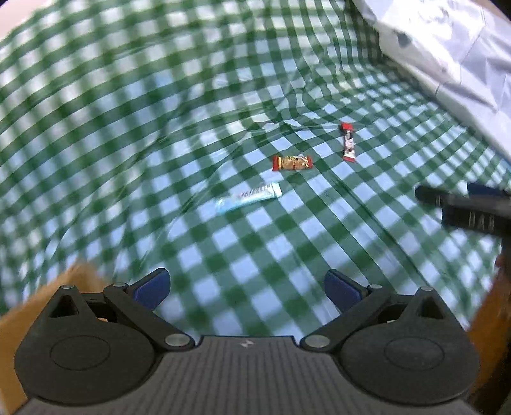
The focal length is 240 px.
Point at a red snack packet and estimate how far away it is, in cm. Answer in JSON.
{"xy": [293, 162], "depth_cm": 40.2}
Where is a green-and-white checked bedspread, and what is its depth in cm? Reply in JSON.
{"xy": [139, 111], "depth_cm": 39.6}
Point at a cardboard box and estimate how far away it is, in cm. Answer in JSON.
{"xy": [80, 277], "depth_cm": 21.1}
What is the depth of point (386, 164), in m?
0.392
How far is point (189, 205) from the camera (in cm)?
38.7
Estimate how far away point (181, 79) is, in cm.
40.1
